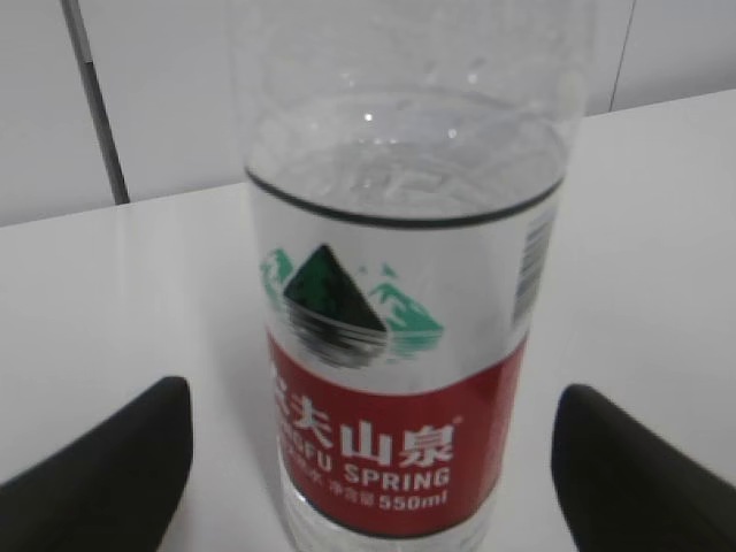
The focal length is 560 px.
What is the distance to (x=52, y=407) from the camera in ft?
0.68

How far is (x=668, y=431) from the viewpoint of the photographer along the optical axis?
19.8cm

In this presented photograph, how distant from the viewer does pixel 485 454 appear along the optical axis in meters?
0.13

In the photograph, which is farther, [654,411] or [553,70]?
[553,70]

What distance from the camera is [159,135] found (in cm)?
33.6

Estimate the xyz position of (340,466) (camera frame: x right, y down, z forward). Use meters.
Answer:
(-0.006, 0.045, 0.122)

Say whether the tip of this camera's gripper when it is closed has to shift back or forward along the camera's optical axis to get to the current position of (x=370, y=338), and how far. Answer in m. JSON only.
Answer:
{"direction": "back", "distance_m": 0.022}

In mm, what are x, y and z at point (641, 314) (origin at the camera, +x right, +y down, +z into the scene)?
(121, 25, 252)

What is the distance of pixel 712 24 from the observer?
0.47 m

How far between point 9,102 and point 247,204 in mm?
133

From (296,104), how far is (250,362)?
0.644 feet

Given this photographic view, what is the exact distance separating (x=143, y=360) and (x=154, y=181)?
15.3 cm

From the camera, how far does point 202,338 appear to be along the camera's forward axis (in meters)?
0.24

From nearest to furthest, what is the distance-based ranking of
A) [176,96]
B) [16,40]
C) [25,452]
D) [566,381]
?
1. [25,452]
2. [566,381]
3. [16,40]
4. [176,96]

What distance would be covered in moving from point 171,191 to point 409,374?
292 millimetres

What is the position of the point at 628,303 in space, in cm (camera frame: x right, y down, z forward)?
(11.9, 2.1, 25.9)

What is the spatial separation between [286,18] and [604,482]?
310 millimetres

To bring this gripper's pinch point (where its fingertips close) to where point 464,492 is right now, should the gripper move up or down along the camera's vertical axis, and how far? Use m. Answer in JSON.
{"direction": "down", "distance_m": 0.022}

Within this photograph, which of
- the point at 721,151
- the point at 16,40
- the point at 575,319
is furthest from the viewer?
the point at 721,151

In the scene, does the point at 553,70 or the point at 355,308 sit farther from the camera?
the point at 553,70

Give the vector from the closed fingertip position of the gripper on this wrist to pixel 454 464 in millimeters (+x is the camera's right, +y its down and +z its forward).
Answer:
(16, 12, 0)

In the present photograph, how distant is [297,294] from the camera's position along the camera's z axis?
10.2cm

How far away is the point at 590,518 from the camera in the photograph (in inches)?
4.07

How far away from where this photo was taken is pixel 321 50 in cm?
35.4

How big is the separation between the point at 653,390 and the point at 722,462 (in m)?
0.03

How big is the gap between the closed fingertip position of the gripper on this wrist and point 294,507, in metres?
0.05

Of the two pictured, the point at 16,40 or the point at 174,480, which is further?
the point at 16,40
